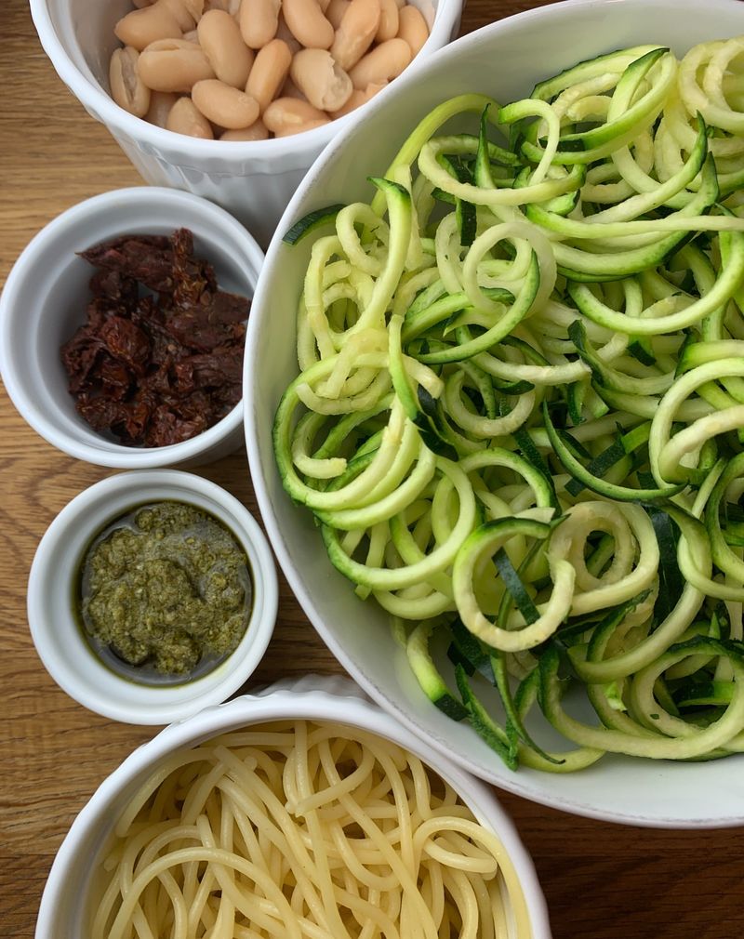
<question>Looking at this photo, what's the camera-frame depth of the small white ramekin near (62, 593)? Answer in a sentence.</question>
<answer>The camera is 35.8 centimetres from the small white ramekin near (62, 593).</answer>
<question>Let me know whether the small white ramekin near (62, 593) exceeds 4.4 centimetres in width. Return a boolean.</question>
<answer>True</answer>
